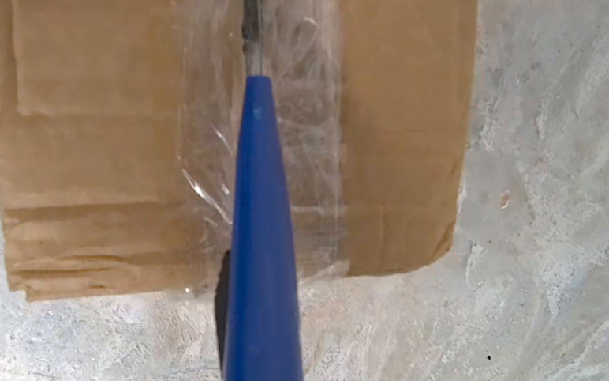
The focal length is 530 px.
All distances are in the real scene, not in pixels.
Pixel (439, 78) to pixel (111, 282), how far? Roughly is fine.

105 mm

Of pixel (426, 295) and pixel (279, 66), which has the smaller depth?

pixel (279, 66)

What's the camera's distance to pixel (83, 60)? Roughly is fine.

126 mm

pixel (439, 78) vs pixel (451, 270), which is further away

pixel (451, 270)

Which of the two, pixel (111, 282) or pixel (405, 230), is further from the camera?

pixel (405, 230)

If you measured straight from pixel (83, 60) to pixel (451, 270) with a ruler, what would you get? Roughly is fine.

288 mm

Based on this photo, what's the distance between pixel (405, 230) and pixel (426, 295)? Roughly is fine.

207 mm

